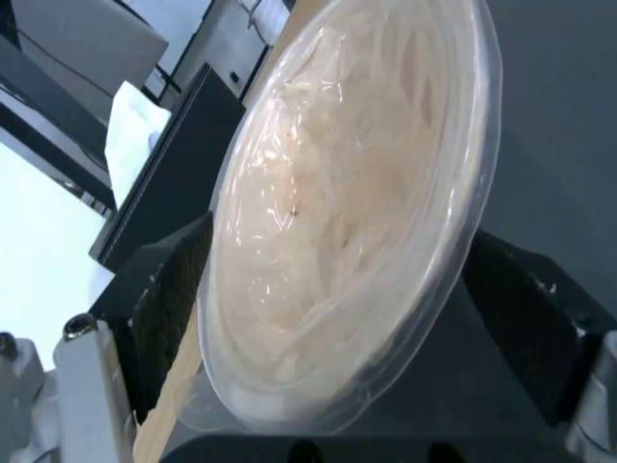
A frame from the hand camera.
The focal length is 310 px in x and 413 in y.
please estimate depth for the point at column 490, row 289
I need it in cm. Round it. That's 11 cm.
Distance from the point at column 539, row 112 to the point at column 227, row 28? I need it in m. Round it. approx 3.05 m
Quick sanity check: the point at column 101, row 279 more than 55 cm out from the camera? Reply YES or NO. NO
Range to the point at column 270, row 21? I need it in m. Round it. It's about 1.78 m away.
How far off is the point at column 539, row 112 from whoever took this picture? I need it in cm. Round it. 15 cm, roughly.
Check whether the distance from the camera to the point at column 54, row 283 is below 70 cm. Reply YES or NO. YES
